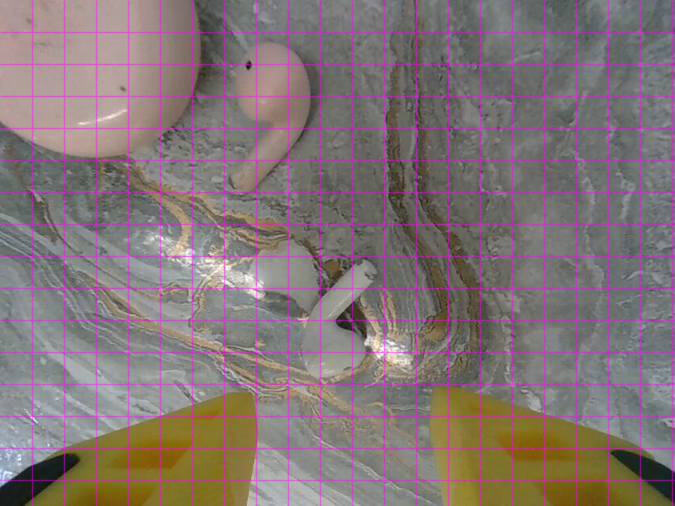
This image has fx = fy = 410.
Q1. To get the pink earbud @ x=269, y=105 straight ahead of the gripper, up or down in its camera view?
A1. up

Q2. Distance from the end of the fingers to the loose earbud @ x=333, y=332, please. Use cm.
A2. 2.2

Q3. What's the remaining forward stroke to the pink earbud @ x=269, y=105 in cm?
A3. 1.8

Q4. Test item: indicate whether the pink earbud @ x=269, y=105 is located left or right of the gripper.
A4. left

